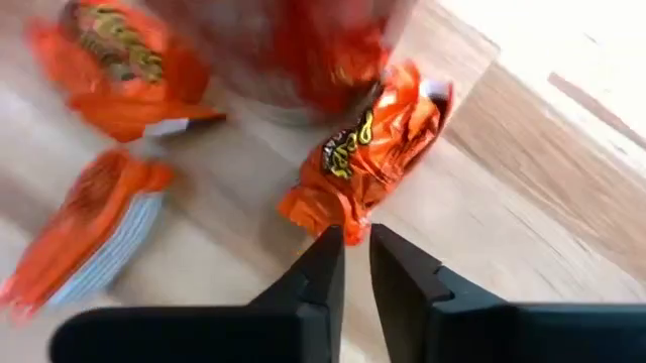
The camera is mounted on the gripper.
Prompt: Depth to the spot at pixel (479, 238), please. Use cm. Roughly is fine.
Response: 13 cm.

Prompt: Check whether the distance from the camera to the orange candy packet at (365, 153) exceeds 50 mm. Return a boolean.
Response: True

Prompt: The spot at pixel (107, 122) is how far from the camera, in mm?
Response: 109 mm.

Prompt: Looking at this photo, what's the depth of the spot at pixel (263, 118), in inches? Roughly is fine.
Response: 5 in.

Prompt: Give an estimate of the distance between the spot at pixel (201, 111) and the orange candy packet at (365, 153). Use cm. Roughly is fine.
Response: 6 cm.

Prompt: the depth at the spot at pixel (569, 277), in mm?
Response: 130 mm.

